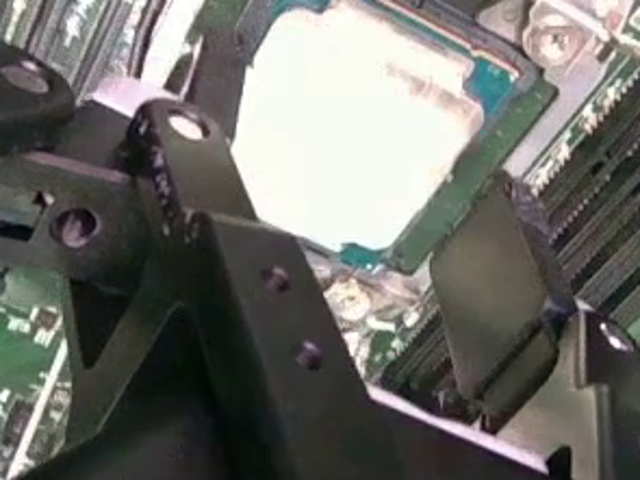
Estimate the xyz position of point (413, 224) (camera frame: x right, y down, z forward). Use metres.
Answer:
(0.019, -0.003, 0.176)

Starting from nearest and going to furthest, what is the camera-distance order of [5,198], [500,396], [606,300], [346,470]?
[346,470], [5,198], [500,396], [606,300]

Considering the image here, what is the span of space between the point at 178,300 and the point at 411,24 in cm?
7.8

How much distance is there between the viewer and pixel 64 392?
0.705ft

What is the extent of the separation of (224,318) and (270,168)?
87 millimetres

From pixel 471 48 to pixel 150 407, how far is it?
98 millimetres

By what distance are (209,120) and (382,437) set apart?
0.06m

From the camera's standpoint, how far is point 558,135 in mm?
167

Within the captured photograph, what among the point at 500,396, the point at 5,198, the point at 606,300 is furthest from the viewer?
the point at 606,300

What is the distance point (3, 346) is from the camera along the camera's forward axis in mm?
205

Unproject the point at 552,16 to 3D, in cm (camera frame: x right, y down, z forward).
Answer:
(4.0, -3.8, 14.6)

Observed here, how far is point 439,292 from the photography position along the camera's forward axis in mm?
149

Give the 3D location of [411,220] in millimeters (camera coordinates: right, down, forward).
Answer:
(18, -4, 174)

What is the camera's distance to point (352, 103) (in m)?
0.15

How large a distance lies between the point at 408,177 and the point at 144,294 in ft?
0.25

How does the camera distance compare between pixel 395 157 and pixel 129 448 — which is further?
pixel 395 157

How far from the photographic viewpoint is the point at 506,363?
12.4 cm

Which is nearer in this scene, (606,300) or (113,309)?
(113,309)

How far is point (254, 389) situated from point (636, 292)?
140mm

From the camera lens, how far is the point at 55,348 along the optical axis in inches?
8.08

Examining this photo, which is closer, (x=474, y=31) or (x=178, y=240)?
(x=178, y=240)

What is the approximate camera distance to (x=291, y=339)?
3.09 inches

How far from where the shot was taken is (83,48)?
155 mm
